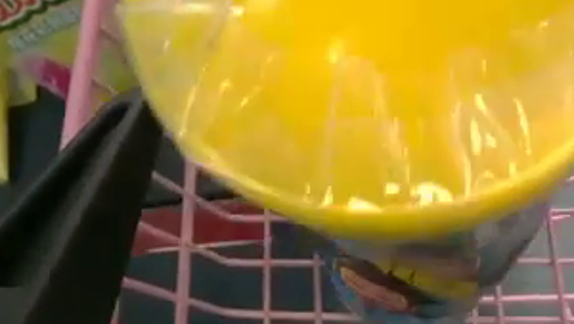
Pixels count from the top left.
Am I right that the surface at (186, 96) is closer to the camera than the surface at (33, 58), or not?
yes
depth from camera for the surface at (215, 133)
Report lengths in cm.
7
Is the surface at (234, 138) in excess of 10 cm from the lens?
no
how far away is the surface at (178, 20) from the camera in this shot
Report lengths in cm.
8
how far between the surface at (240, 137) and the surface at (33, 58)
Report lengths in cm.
38
